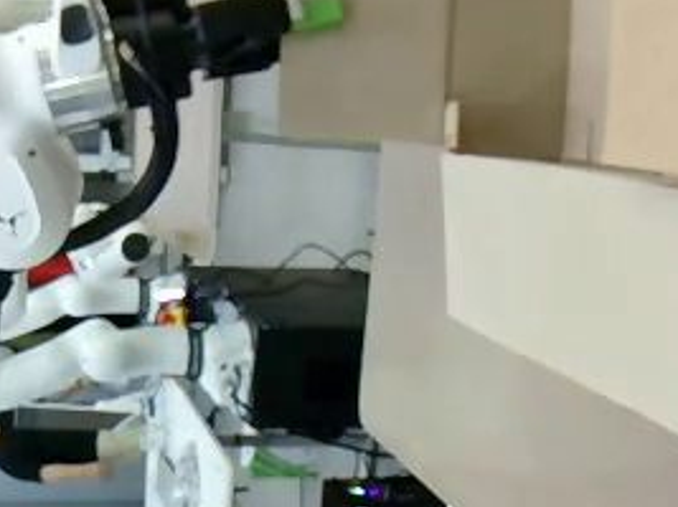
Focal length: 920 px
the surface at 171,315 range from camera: 2341 millimetres
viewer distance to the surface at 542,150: 696 millimetres
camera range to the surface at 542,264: 555 millimetres
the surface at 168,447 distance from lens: 2585 millimetres
